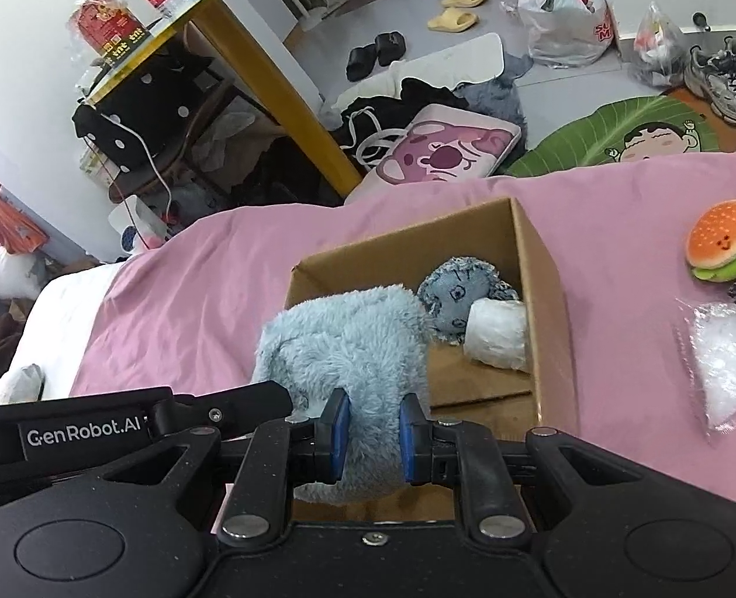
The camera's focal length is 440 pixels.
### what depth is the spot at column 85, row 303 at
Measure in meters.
0.674 m.

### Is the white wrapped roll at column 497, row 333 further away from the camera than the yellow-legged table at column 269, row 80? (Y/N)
N.

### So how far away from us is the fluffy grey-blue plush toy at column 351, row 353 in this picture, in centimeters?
14.1 cm.

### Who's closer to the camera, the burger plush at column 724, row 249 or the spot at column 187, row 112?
The burger plush at column 724, row 249.

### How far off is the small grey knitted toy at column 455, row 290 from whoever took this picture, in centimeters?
24.4 cm.

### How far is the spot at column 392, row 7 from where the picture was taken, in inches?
70.0 in.

